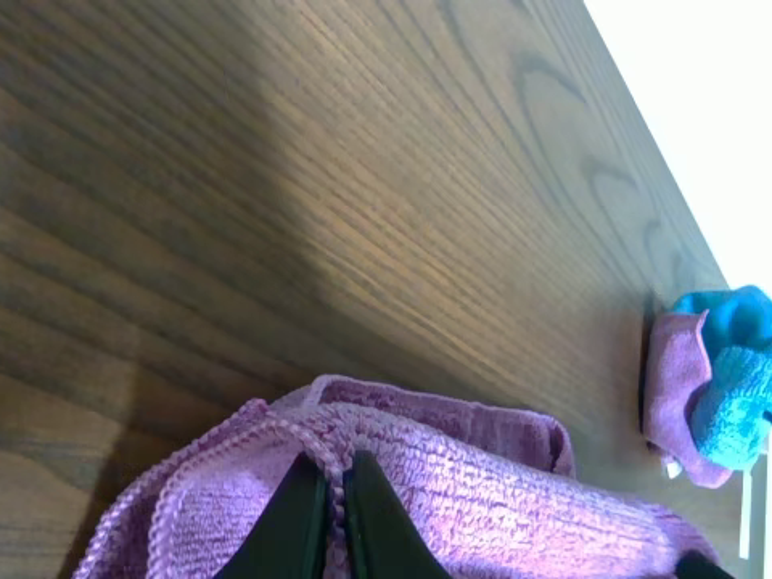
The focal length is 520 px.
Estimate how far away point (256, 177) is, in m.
0.166
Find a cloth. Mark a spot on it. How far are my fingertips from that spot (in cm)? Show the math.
Where the fingertips would meet: pixel (325, 475), depth: about 9.5 cm
Cloth: pixel (677, 372), depth: about 40.4 cm
Ahead = object depth - fingertip depth = 40.4 - 9.5 = 30.9 cm
Right of the fingertips: about 27.2 cm
Down from the fingertips: about 3.0 cm
Distance = sqrt(ahead^2 + right^2 + down^2) = sqrt(30.9^2 + 27.2^2 + 3.0^2) = 41.3 cm
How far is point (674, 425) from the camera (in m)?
0.411
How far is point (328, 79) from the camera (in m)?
0.187
